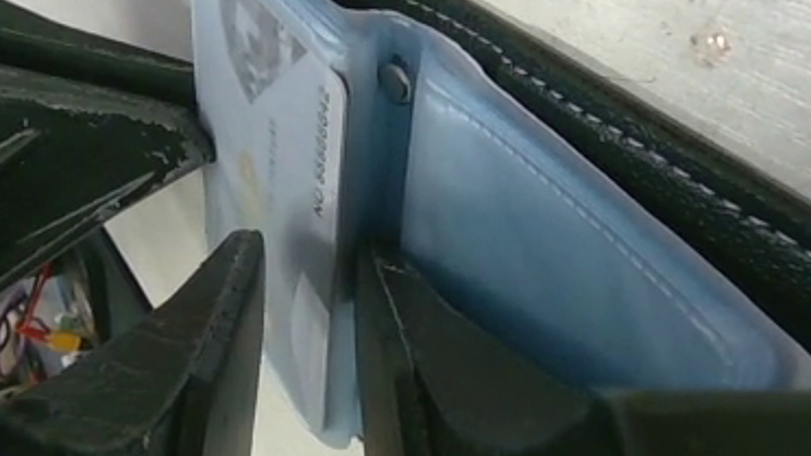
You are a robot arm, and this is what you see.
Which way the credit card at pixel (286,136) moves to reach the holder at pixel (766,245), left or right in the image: right.
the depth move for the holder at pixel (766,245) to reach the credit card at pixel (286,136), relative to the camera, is farther
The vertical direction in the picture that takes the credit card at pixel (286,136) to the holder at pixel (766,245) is down.
